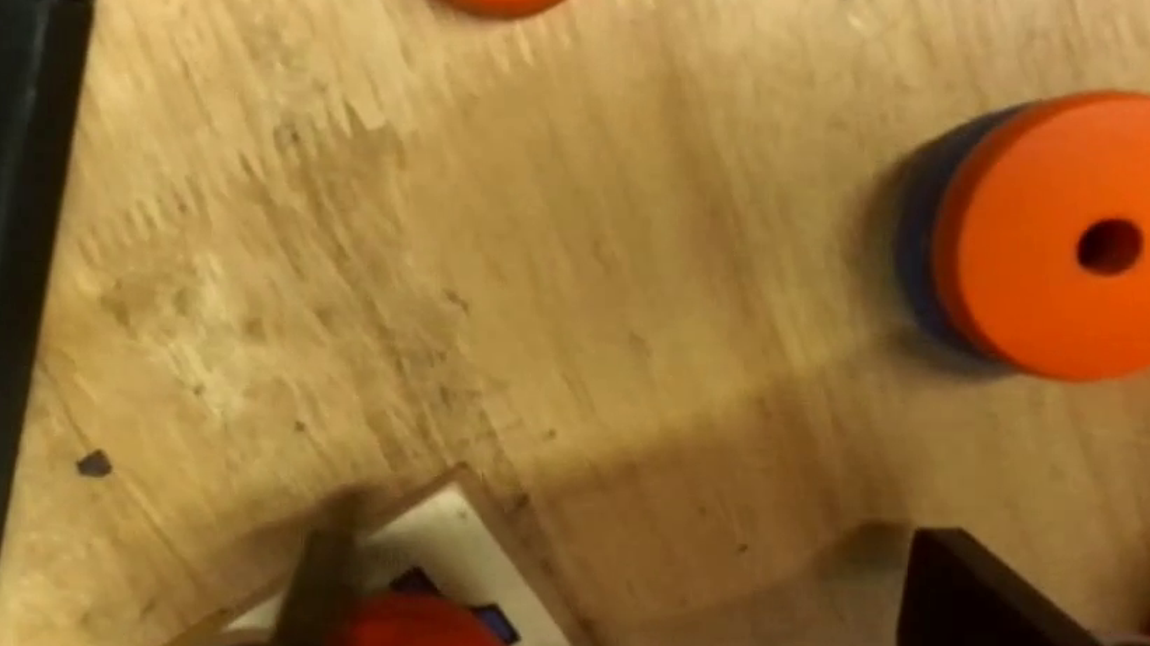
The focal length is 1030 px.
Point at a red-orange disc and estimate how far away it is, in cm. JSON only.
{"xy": [1100, 205], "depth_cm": 12.8}
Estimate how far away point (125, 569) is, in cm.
18.7
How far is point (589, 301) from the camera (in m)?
0.161
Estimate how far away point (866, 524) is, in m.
0.164
